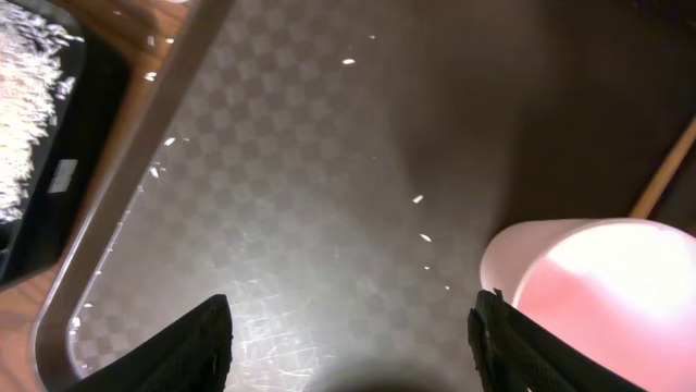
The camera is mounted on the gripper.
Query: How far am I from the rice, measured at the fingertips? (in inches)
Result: 11.4in
